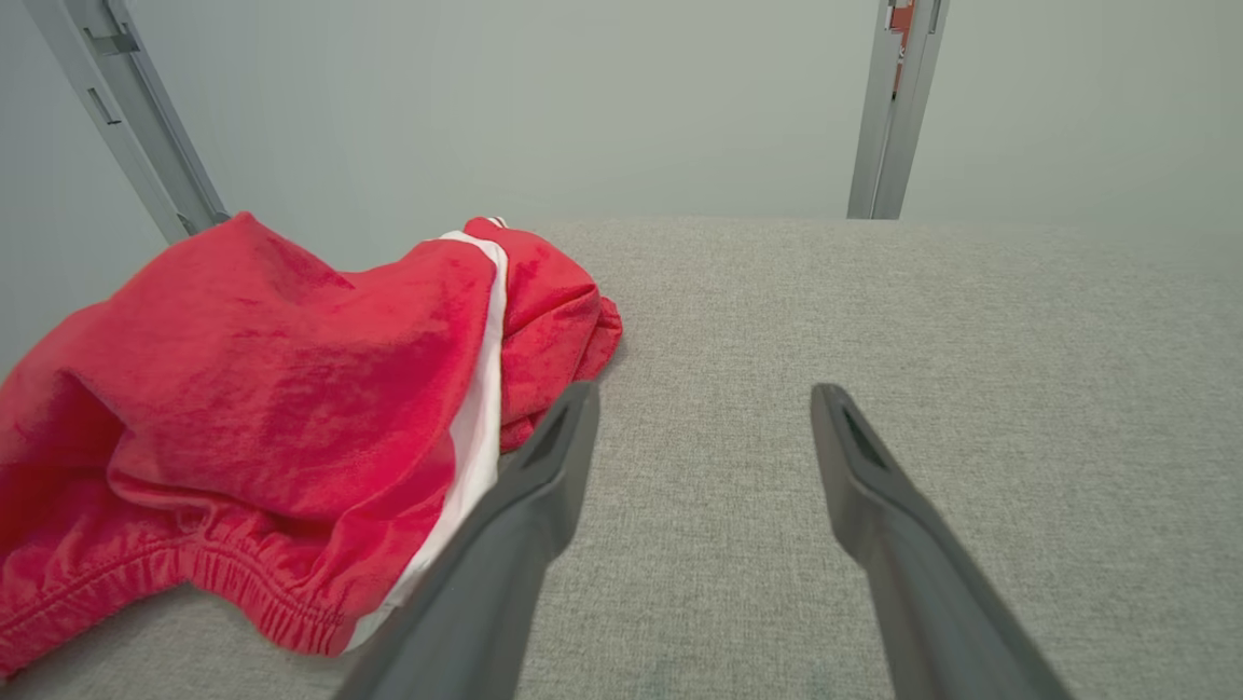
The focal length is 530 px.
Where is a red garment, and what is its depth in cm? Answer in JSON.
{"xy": [226, 408], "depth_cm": 15.6}
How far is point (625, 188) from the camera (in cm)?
74.0
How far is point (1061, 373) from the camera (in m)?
0.252
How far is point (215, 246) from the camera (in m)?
0.167
